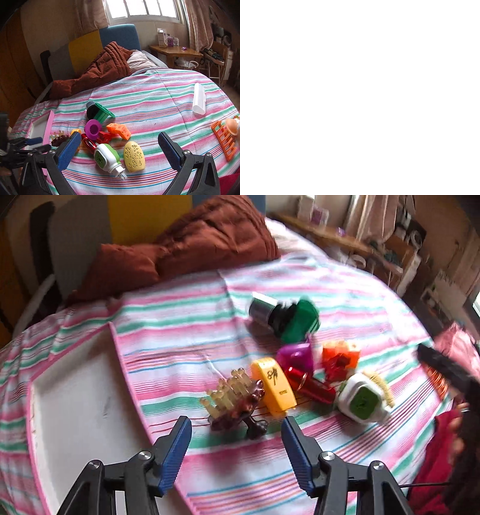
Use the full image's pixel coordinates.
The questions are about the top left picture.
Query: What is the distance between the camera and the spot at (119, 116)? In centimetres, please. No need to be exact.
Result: 29 cm
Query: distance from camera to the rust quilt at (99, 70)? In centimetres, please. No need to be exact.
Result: 46 cm
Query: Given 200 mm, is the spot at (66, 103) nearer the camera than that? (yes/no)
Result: No
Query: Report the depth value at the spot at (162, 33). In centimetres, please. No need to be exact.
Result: 67 cm
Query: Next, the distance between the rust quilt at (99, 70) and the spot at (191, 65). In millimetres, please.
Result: 931 mm
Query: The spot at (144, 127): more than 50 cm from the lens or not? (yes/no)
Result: No
